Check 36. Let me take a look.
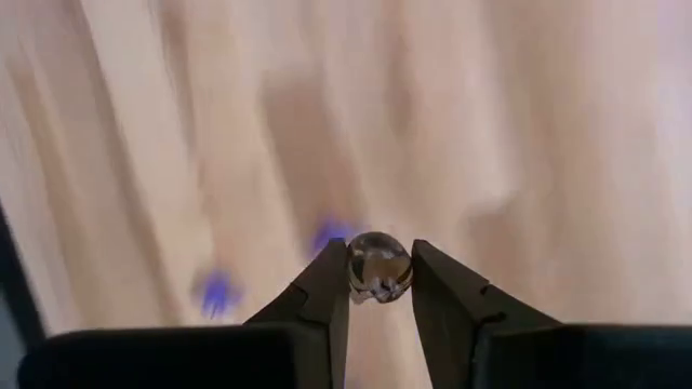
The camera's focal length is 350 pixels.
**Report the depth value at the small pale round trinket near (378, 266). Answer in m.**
About 0.099 meters

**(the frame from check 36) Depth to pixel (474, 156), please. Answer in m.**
About 0.207 meters

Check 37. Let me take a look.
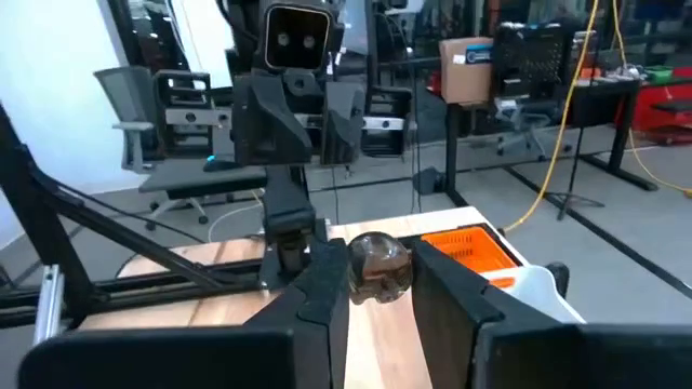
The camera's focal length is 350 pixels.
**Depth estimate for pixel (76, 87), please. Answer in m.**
About 2.701 meters

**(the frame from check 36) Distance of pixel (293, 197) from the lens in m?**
About 0.216 meters

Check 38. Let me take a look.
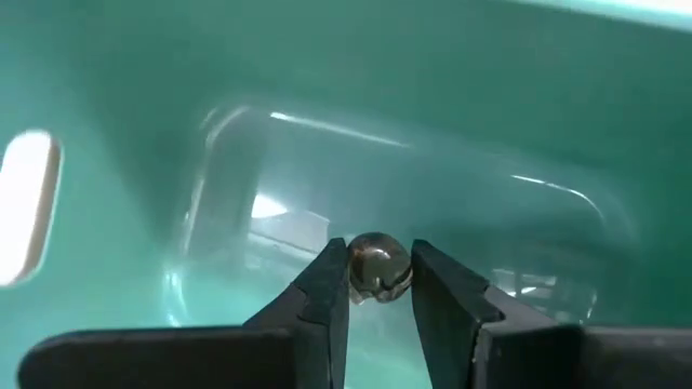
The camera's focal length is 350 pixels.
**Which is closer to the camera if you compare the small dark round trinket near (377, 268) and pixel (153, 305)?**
The small dark round trinket near (377, 268)

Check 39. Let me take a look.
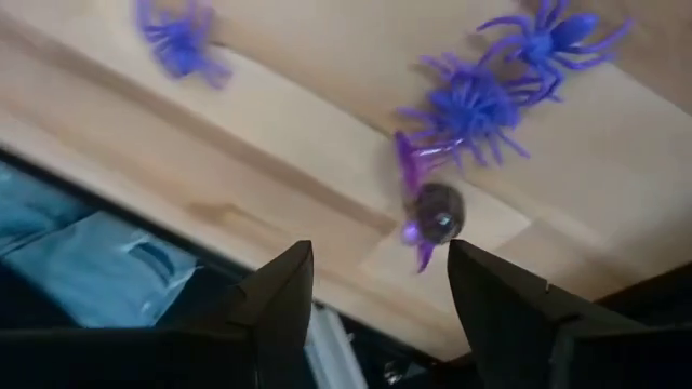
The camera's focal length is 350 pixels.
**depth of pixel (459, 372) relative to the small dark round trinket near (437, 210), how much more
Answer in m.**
About 0.087 meters

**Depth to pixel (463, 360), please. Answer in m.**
About 0.208 meters

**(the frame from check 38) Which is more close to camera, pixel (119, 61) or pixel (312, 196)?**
Pixel (119, 61)

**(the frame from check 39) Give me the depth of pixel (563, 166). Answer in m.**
About 0.107 meters

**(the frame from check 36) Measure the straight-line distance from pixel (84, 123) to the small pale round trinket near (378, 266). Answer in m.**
About 0.223 meters

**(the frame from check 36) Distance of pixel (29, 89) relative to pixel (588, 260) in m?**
About 0.362 meters

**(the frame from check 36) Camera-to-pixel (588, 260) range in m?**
About 0.209 meters

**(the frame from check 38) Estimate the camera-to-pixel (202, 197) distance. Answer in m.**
About 0.155 meters

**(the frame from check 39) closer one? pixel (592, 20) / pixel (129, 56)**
Pixel (592, 20)

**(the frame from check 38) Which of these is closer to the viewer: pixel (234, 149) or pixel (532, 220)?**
Pixel (532, 220)

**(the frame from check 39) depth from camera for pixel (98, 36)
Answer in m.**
About 0.124 meters

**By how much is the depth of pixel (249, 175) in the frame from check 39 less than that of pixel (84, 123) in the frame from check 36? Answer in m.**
0.066 meters

